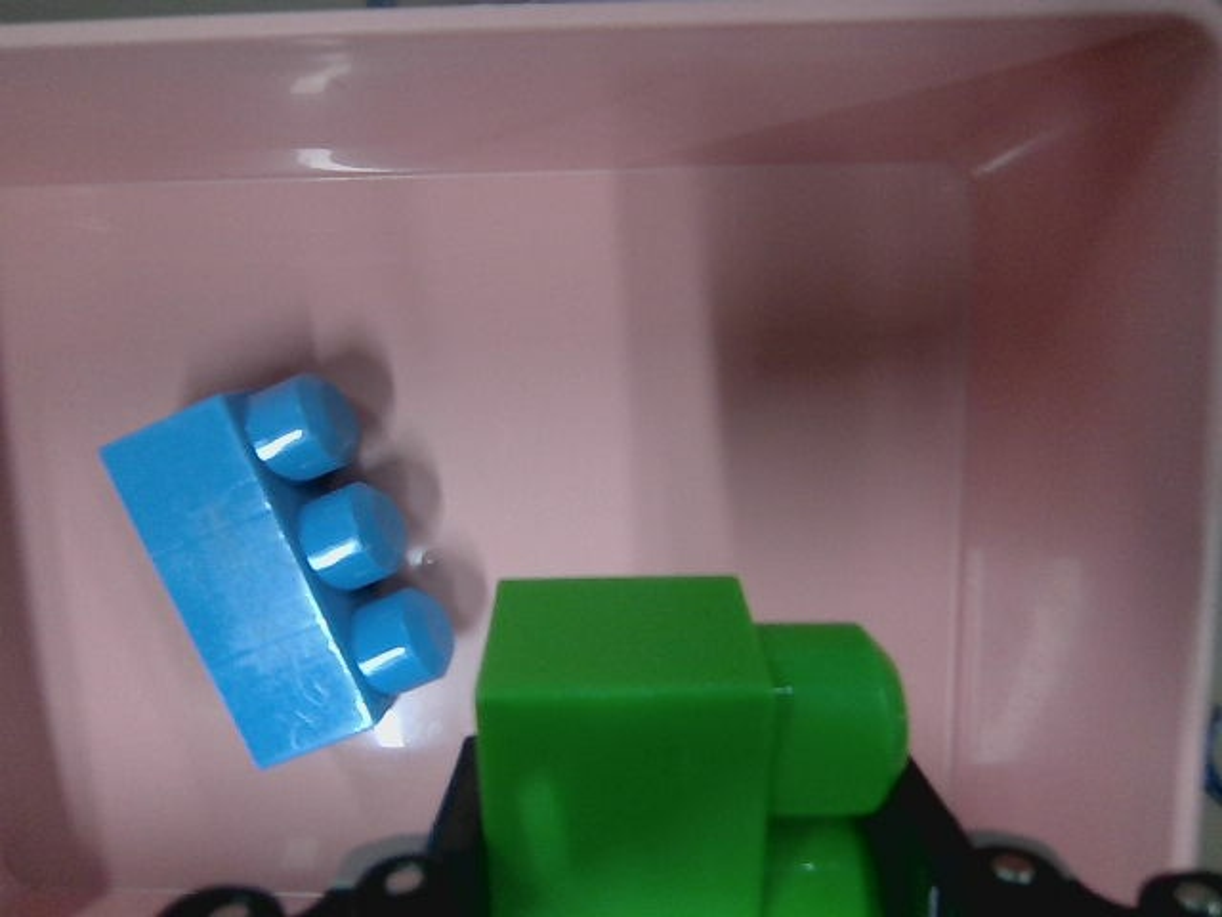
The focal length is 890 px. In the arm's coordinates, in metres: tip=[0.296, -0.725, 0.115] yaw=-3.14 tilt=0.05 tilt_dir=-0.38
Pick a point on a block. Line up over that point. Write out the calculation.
Block: pixel (273, 562)
Spot straight below the gripper: (680, 778)
Gap right in the image ≈ -0.105 m
Gap up in the image ≈ 0.026 m
Image right, in the arm's axes = (cos(yaw), sin(yaw)) = (cos(-3.14), sin(-3.14)) = (-1.000, -0.002)
Image up, in the arm's axes = (-sin(yaw), cos(yaw)) = (0.002, -1.000)
Move = gap right · image right + gap up · image up = -0.105 · (-1.000, -0.002) + 0.026 · (0.002, -1.000) = (0.105, -0.026) m
Target = tip + move = (0.296, -0.725) + (0.105, -0.026) = (0.401, -0.751) m
Distance to move = √(0.105² + (-0.026)²) = 0.108 m
Lined up already (within 0.02 m)? 0.108 ≥ 0.02, so no
